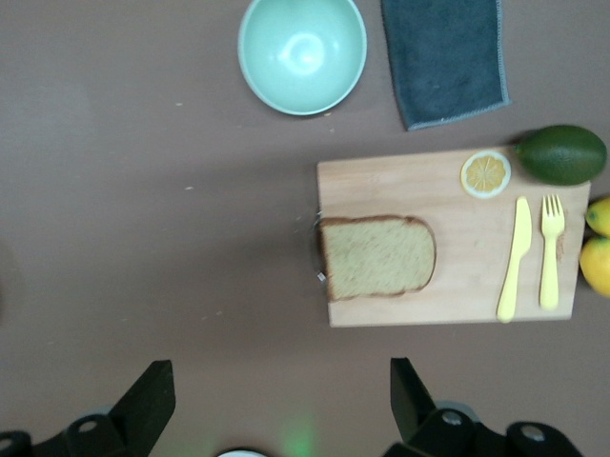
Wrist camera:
To get the tool pointing straight at the lemon slice, which way do I go and by how much? Answer in a sentence.
Translate 23.2 cm to the right and 9.7 cm up.
Move the end effector until it points at the cutting board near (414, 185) — how far in each direction, sideways and vertical? Reply in plain English.
Needs 14.8 cm to the right and 8.1 cm up to point at the cutting board.
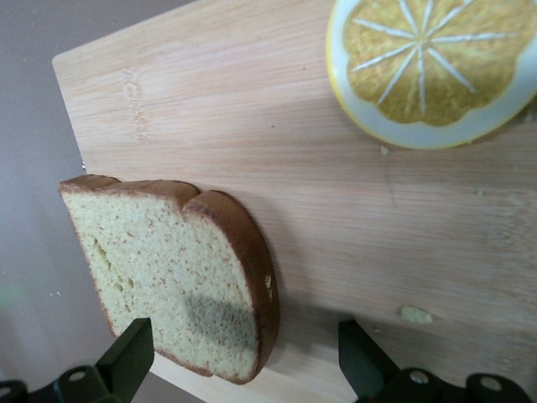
To get the tool pointing straight at the lemon slice, which way do I go and by how much? Answer in a sentence.
Translate 5.5 cm to the right and 10.4 cm up.
Move the end effector until it points at the cutting board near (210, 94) — how far in each direction, sideways and vertical? Reply in plain English.
Needs 1.5 cm to the left and 10.8 cm up to point at the cutting board.
